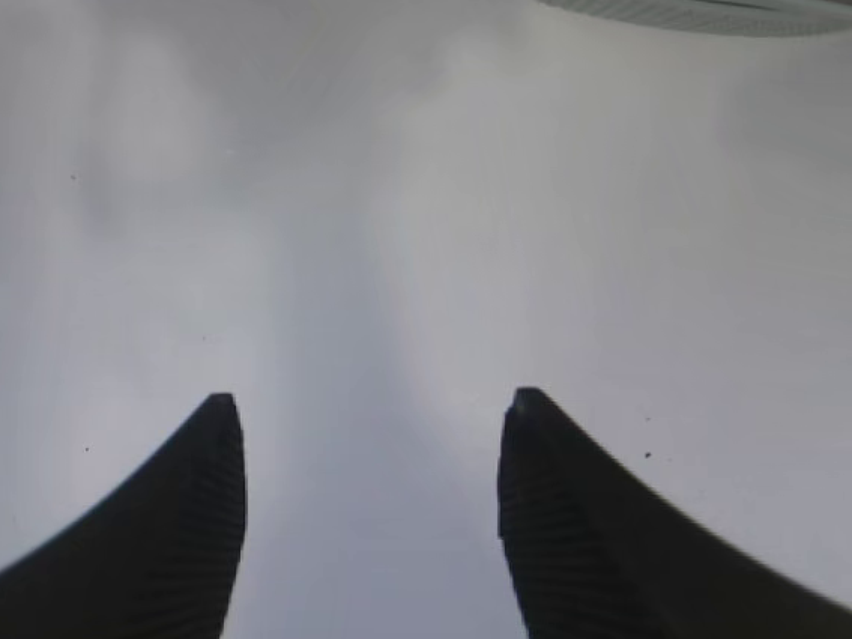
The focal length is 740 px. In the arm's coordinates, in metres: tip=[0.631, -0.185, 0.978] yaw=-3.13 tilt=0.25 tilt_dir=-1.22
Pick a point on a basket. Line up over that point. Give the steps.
Basket: pixel (696, 6)
Going straight down, the gripper lands at: (397, 234)
Offset right in the picture ≈ 0.088 m
Offset up in the picture ≈ 0.078 m
Picture right, in the arm's axes = (cos(yaw), sin(yaw)) = (cos(-3.13), sin(-3.13)) = (-1.000, -0.012)
Picture up, in the arm's axes = (-sin(yaw), cos(yaw)) = (0.012, -1.000)
Move = offset right × picture right + offset up × picture up = 0.088 × (-1.000, -0.012) + 0.078 × (0.012, -1.000) = (-0.087, -0.079) m
New position = tip + move = (0.631, -0.185) + (-0.087, -0.079) = (0.544, -0.264) m
Distance to move = √((-0.087)² + (-0.079)²) = 0.118 m
Lined up before the move (within 0.02 m)? 0.118 ≥ 0.02, so no
